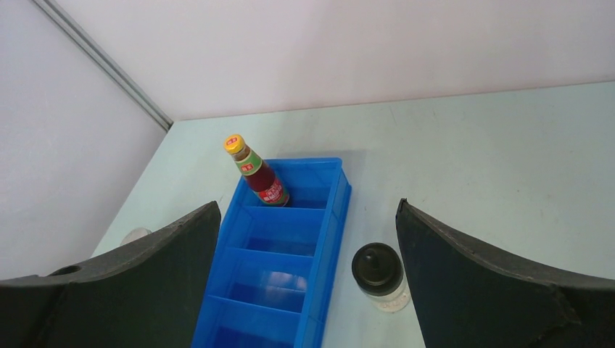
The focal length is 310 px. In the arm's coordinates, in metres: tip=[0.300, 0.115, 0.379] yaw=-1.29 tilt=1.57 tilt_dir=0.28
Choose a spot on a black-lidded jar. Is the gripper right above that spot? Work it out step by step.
Black-lidded jar: at (378, 273)
Spot straight below the gripper: (405, 345)
Offset right in the picture ≈ -0.007 m
Offset up in the picture ≈ 0.061 m
Picture right, in the arm's axes = (cos(yaw), sin(yaw)) = (cos(-1.29), sin(-1.29)) = (0.277, -0.961)
Picture up, in the arm's axes = (-sin(yaw), cos(yaw)) = (0.961, 0.277)
Move = offset right × picture right + offset up × picture up = -0.007 × (0.277, -0.961) + 0.061 × (0.961, 0.277) = (0.057, 0.024) m
New position = tip + move = (0.300, 0.115) + (0.057, 0.024) = (0.357, 0.139) m
Length of the move = √(0.057² + 0.024²) = 0.062 m
Lined up (within 0.02 m)? 0.062 ≥ 0.02, so no
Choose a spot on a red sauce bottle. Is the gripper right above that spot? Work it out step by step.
Red sauce bottle: at (263, 181)
Spot straight below the gripper: (405, 345)
Offset right in the picture ≈ -0.181 m
Offset up in the picture ≈ 0.248 m
Picture right, in the arm's axes = (cos(yaw), sin(yaw)) = (cos(-1.29), sin(-1.29)) = (0.277, -0.961)
Picture up, in the arm's axes = (-sin(yaw), cos(yaw)) = (0.961, 0.277)
Move = offset right × picture right + offset up × picture up = -0.181 × (0.277, -0.961) + 0.248 × (0.961, 0.277) = (0.188, 0.243) m
New position = tip + move = (0.300, 0.115) + (0.188, 0.243) = (0.488, 0.358) m
Length of the move = √(0.188² + 0.243²) = 0.307 m
Lined up (within 0.02 m)? 0.307 ≥ 0.02, so no
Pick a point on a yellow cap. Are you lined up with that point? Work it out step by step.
Yellow cap: at (233, 143)
Spot straight below the gripper: (405, 345)
Offset right in the picture ≈ -0.189 m
Offset up in the picture ≈ 0.263 m
Picture right, in the arm's axes = (cos(yaw), sin(yaw)) = (cos(-1.29), sin(-1.29)) = (0.277, -0.961)
Picture up, in the arm's axes = (-sin(yaw), cos(yaw)) = (0.961, 0.277)
Move = offset right × picture right + offset up × picture up = -0.189 × (0.277, -0.961) + 0.263 × (0.961, 0.277) = (0.200, 0.254) m
New position = tip + move = (0.300, 0.115) + (0.200, 0.254) = (0.500, 0.369) m
Length of the move = √(0.200² + 0.254²) = 0.323 m
Lined up (within 0.02 m)? 0.323 ≥ 0.02, so no
